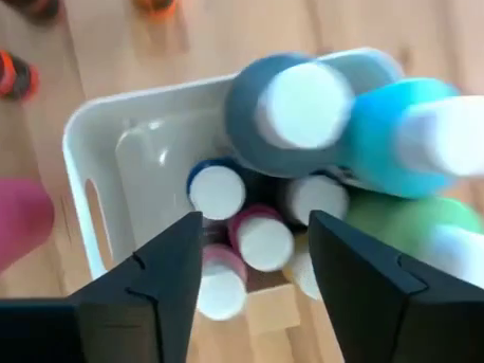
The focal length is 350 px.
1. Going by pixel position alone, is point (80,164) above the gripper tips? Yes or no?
Yes.
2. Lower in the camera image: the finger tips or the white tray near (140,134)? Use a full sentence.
The finger tips are lower in the camera image.
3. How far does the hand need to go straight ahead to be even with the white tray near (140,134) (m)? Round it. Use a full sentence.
The along-axis distance from the fingertips to the white tray near (140,134) works out to 0.16 m.
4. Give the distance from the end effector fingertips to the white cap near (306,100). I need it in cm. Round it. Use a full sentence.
The white cap near (306,100) is located 4 cm from the end effector's fingertips.
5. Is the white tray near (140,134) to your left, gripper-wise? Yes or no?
yes
